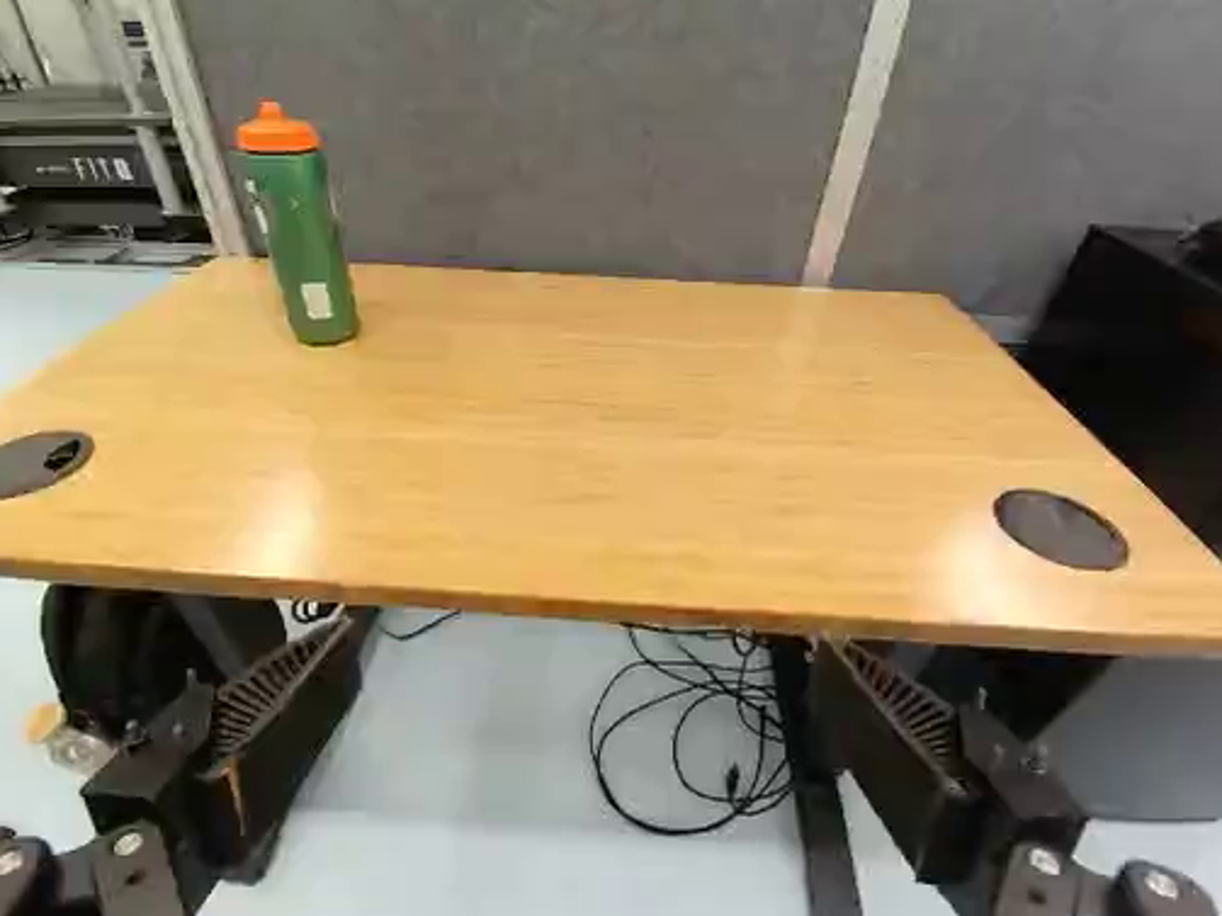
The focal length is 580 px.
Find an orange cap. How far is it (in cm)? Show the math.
Position in the image: (273, 132)
Edge pixels: (239, 126), (312, 126)
Apparent span = 312 - 239 = 73 px
True span ~ 6.5 cm
Depth = focal length * true span / apparent span = 580 * 6.5 / 73 = 51.6 cm
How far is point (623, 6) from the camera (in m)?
0.665
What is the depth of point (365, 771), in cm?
95.9
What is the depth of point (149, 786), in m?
0.107
